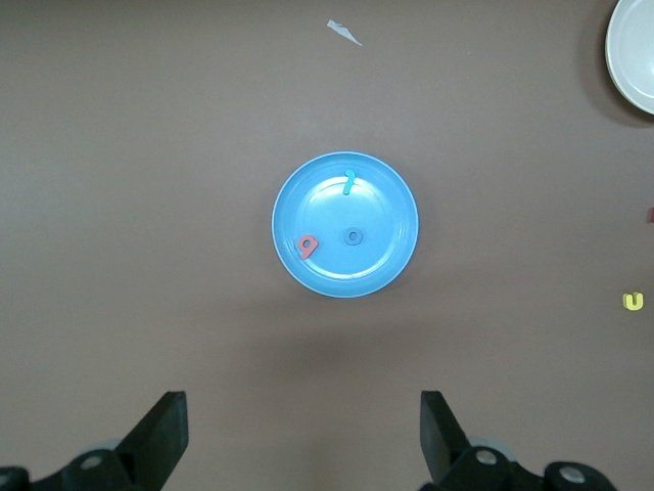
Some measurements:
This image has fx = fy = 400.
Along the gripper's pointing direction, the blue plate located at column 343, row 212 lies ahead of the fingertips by 39.6 centimeters.
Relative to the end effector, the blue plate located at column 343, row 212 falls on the right.
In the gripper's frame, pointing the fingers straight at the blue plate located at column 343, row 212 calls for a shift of 2.8 centimeters to the right and 8.0 centimeters up.
